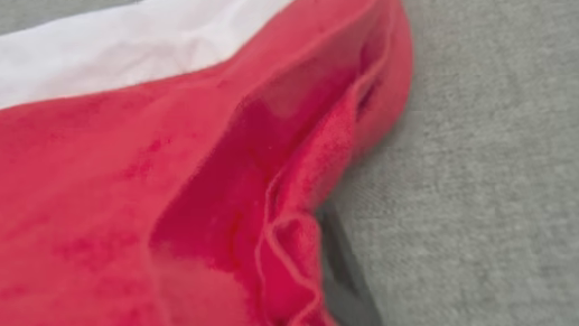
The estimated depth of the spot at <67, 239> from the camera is 0.113 m.
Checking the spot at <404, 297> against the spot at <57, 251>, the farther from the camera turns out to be the spot at <57, 251>.
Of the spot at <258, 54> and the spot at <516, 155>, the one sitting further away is the spot at <258, 54>.
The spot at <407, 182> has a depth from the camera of 0.103 m.
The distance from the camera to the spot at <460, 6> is 0.131 m.
